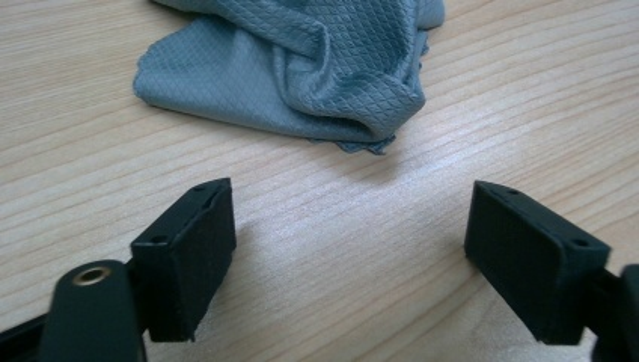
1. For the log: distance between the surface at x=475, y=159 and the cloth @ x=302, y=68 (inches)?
Roughly 2.9 in
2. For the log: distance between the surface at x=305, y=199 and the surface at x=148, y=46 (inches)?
Roughly 4.2 in
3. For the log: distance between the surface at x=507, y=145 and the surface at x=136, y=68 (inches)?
Roughly 6.2 in
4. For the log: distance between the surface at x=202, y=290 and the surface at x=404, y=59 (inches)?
Roughly 3.6 in
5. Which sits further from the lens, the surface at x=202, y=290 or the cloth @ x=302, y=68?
The cloth @ x=302, y=68
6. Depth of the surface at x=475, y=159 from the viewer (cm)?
Roughly 12.0 cm
